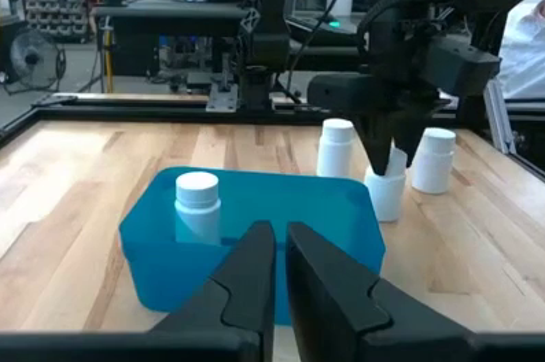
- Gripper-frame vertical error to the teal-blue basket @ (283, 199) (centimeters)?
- It's 11.9 centimeters down in the gripper's frame.
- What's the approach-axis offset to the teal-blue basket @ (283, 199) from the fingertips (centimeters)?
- About 28.6 centimeters along the axis.
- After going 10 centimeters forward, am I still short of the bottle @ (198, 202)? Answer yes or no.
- yes
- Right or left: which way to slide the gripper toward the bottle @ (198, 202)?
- That's left.
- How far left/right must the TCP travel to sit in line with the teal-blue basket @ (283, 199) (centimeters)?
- About 3.0 centimeters to the right.
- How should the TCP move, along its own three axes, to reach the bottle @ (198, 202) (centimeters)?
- Move the gripper 4.6 centimeters to the left, 10.2 centimeters down and 24.3 centimeters forward.
